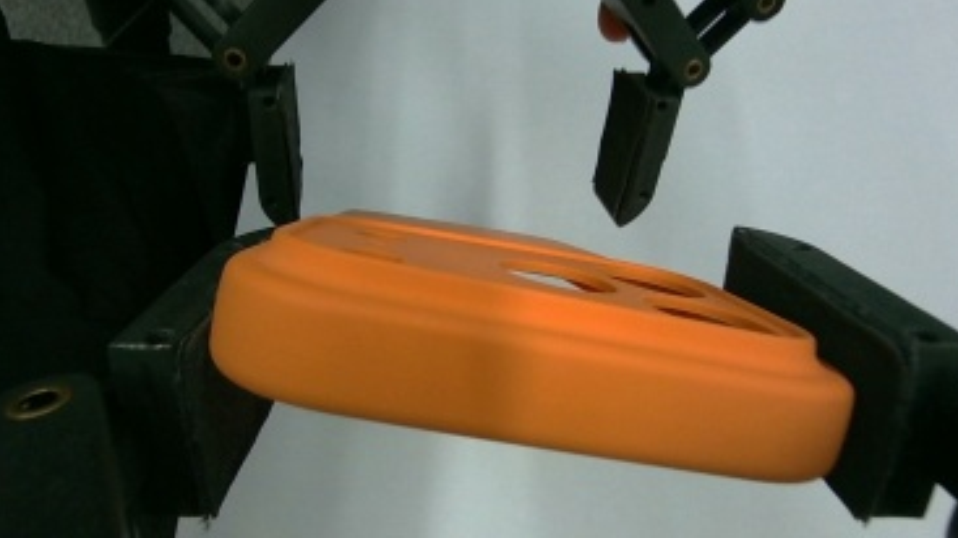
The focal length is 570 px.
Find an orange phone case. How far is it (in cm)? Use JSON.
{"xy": [392, 322], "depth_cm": 5.3}
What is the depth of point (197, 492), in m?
0.064
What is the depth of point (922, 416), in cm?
6.0
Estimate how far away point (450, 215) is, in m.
0.263
